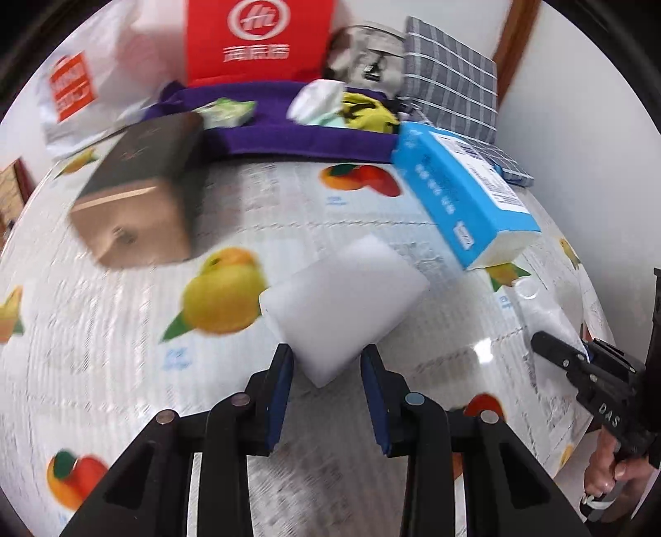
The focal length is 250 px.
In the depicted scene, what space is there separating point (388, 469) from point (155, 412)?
128 millimetres

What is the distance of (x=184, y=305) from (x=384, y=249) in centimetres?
12.3

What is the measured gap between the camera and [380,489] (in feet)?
0.332

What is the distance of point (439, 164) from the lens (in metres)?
0.189

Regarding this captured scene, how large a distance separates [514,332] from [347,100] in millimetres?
341

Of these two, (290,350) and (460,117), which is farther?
(460,117)

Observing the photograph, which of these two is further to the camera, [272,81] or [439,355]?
[272,81]

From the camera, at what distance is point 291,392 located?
0.123 metres

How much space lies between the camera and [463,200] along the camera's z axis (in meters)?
0.174

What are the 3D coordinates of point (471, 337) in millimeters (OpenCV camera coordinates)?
(105, 36, 159)

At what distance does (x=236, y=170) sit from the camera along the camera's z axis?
211mm

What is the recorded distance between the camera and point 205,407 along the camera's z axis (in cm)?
11.0

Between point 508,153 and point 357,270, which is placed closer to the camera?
point 357,270

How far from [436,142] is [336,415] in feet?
0.786

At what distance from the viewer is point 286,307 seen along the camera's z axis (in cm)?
11.7

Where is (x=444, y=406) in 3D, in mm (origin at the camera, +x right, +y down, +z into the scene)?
(72, 73, 131)

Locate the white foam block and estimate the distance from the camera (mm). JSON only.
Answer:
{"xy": [343, 305], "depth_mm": 118}

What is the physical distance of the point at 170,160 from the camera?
11.4cm
